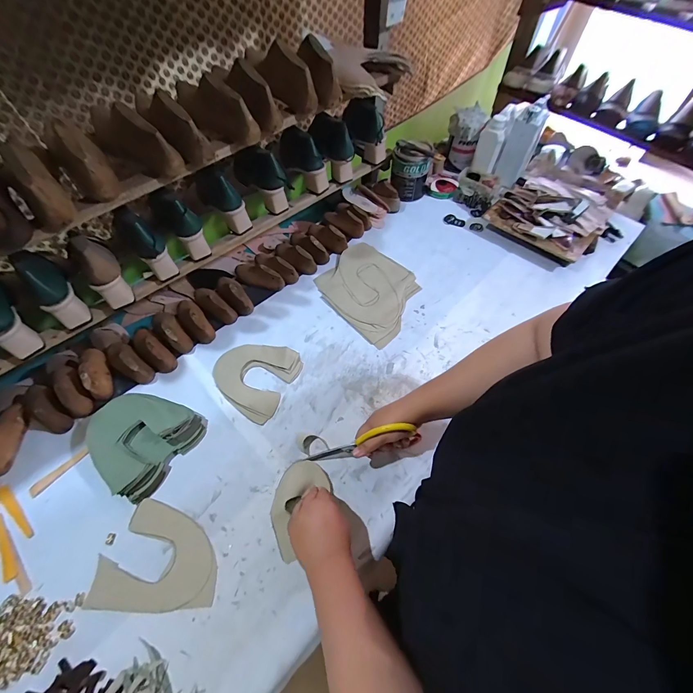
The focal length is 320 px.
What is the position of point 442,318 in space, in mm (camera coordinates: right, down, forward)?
(229, -66, 759)

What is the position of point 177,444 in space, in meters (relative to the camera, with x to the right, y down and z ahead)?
(-0.319, 0.184, 0.604)

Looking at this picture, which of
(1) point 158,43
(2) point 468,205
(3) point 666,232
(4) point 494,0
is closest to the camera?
(1) point 158,43

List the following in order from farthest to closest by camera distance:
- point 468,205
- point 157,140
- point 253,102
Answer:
point 468,205 → point 253,102 → point 157,140

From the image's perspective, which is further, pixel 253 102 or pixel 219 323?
pixel 219 323

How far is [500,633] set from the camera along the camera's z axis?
42.7 cm

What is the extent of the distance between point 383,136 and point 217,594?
41.62 inches

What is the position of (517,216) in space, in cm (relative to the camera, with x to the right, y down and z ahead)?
(45.6, -34.8, 85.4)

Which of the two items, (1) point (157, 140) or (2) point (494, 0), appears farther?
(2) point (494, 0)

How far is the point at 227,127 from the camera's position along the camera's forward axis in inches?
24.00

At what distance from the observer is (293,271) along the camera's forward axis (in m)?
0.798

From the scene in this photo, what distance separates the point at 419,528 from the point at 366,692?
22.3 cm

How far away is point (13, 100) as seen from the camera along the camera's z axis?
627 mm

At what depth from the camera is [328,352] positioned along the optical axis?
2.373ft

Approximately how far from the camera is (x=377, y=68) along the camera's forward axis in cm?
73.0

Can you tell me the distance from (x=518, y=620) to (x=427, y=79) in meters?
1.676

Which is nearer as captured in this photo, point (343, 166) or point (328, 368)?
point (328, 368)

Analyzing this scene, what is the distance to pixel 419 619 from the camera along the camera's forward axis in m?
0.440

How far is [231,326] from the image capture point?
2.512ft

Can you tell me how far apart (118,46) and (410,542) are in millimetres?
1122

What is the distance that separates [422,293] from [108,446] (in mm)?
730

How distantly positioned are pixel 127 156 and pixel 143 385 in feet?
1.441

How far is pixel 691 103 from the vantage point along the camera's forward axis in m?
0.903
